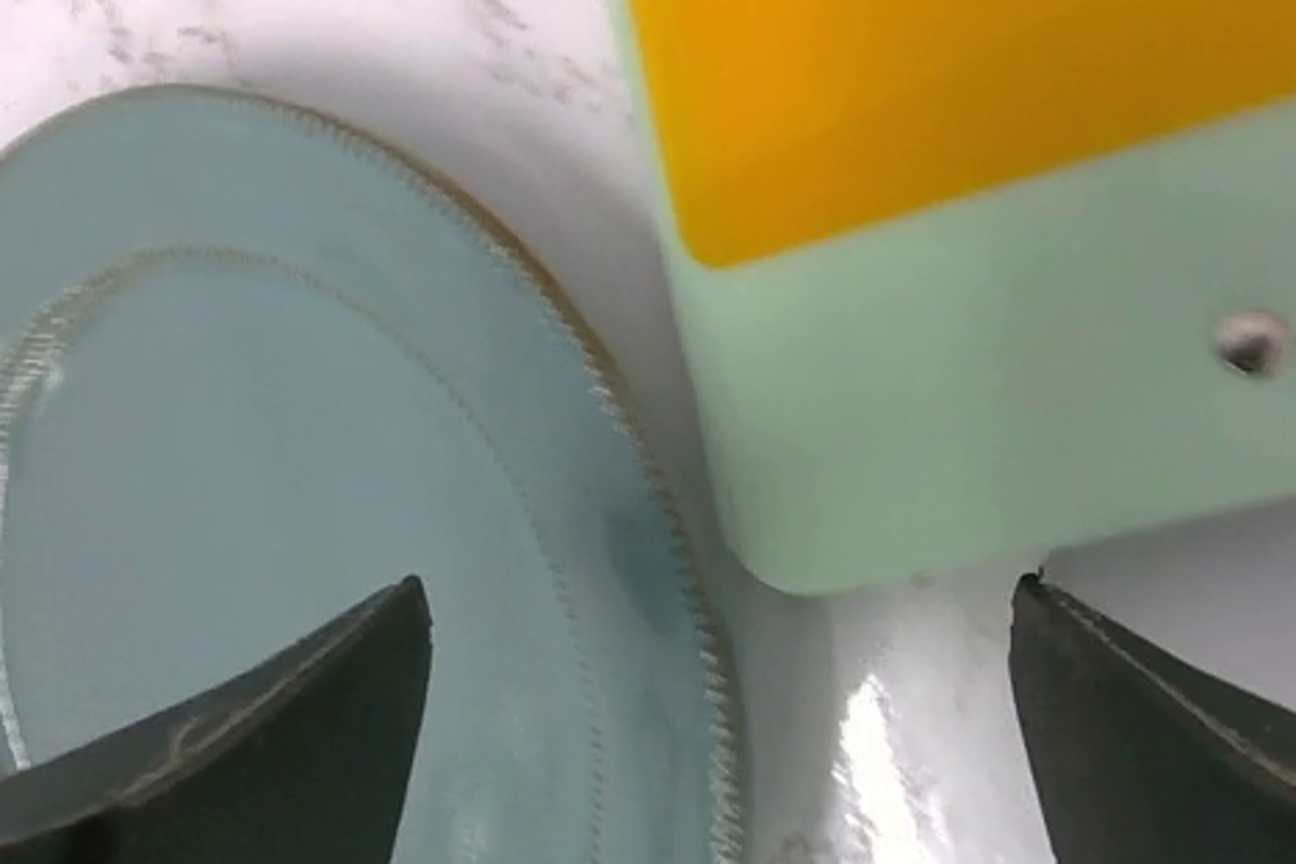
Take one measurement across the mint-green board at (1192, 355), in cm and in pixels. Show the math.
True span ~ 4.4 cm
Endpoints: (1149, 148), (1225, 508)
Span in the image = sqrt((1225 - 1149)**2 + (508 - 148)**2) = 368 px
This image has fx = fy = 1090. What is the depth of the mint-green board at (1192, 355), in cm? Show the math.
Depth = focal length * true span / span in the image = 1090 * 4.4 / 368 = 13.0 cm
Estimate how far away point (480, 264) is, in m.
0.16
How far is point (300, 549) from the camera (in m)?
0.21
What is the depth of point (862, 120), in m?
0.15
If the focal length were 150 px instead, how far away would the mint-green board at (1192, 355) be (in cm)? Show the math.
Depth = focal length * true span / span in the image = 150 * 4.4 / 368 = 1.8 cm
